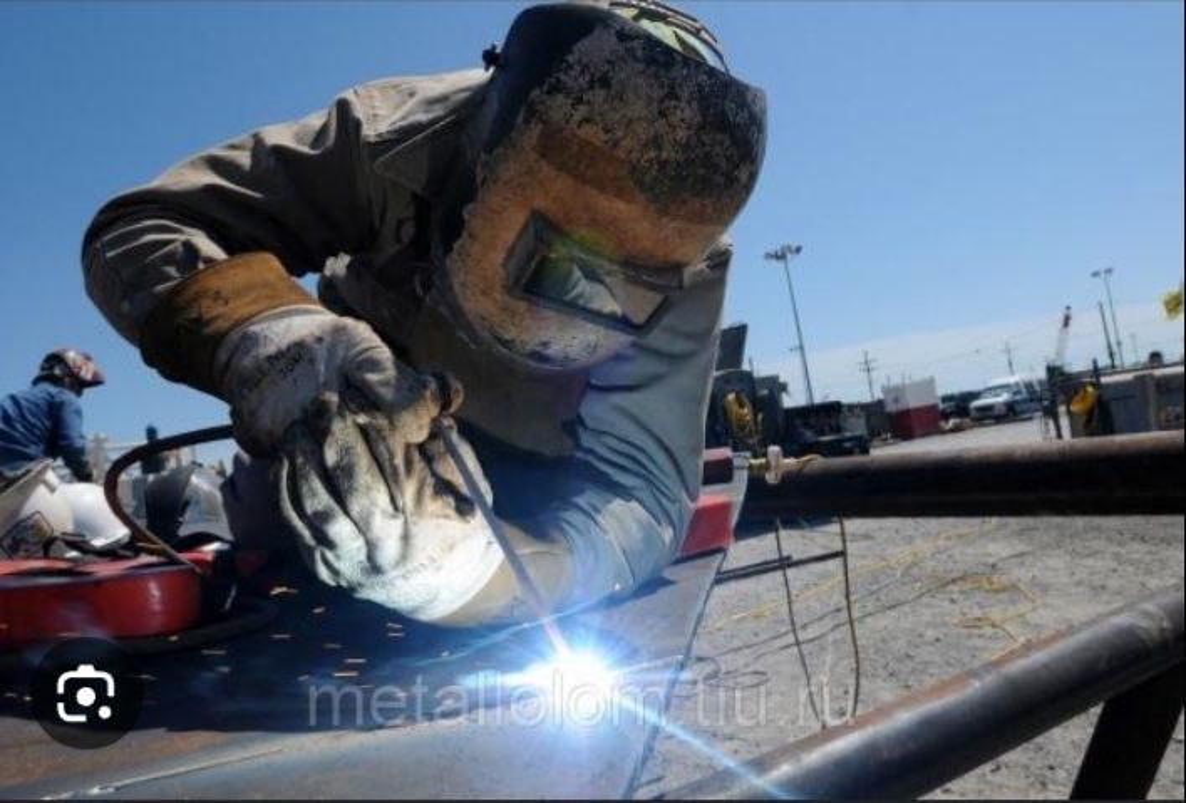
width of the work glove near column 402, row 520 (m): 0.131
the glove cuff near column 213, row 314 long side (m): 0.138
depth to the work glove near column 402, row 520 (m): 0.718
